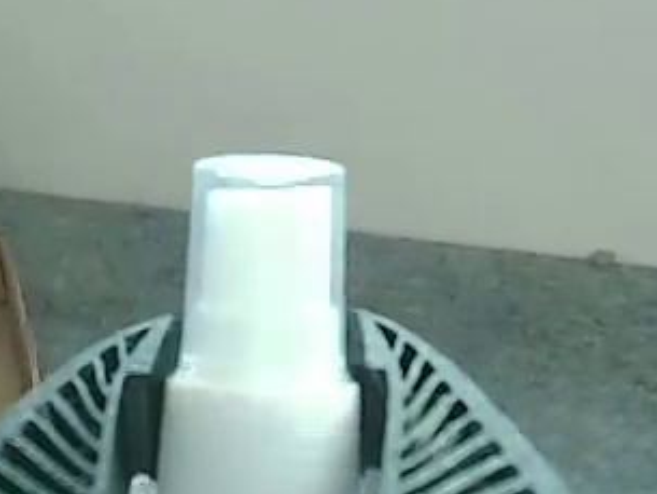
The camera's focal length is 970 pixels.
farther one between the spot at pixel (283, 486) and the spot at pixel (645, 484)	the spot at pixel (645, 484)
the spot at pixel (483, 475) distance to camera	3.9 inches
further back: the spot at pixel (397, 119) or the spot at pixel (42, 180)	the spot at pixel (42, 180)
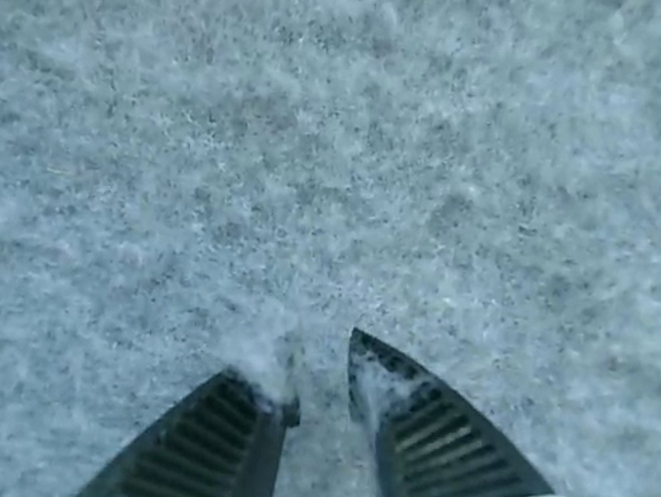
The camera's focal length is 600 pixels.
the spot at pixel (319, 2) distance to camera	5.4 inches
